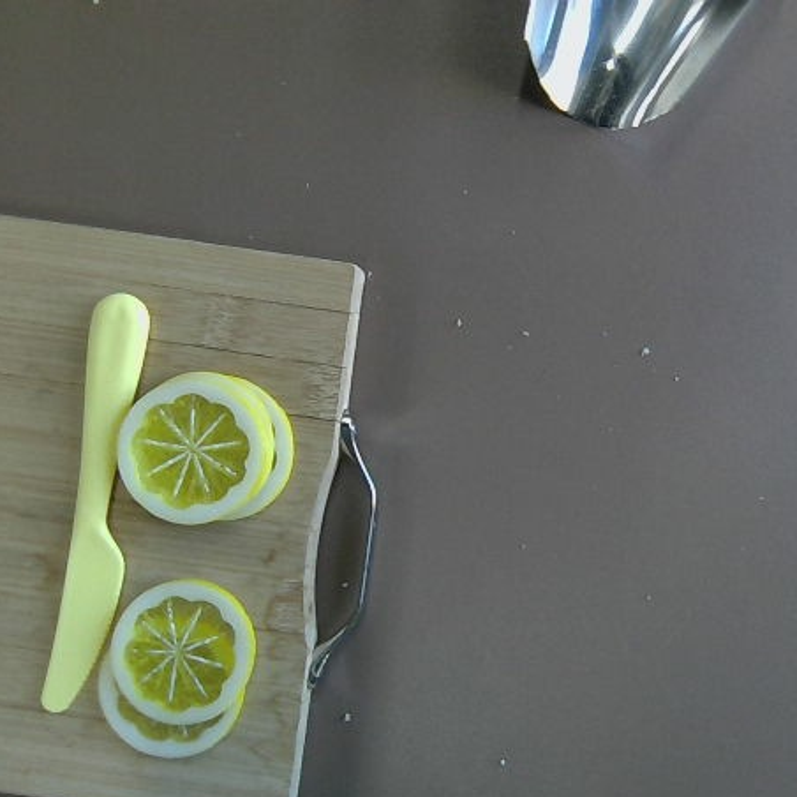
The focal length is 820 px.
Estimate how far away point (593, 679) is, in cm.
35.5
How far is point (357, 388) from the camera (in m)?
0.35
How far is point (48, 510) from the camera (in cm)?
33.5
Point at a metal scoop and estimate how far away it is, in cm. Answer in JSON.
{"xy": [616, 62], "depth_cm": 33.0}
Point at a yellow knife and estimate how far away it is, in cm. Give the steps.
Pixel: (119, 325)
Opposite edges: (74, 700), (127, 294)
Span in the image = sqrt((127 - 74)**2 + (700 - 294)**2) = 409 px
Actual span ~ 16.8 cm
Depth = focal length * actual span / span in the image = 820 * 16.8 / 409 = 33.7 cm
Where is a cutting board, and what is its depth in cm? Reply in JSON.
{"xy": [272, 318], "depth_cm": 33.3}
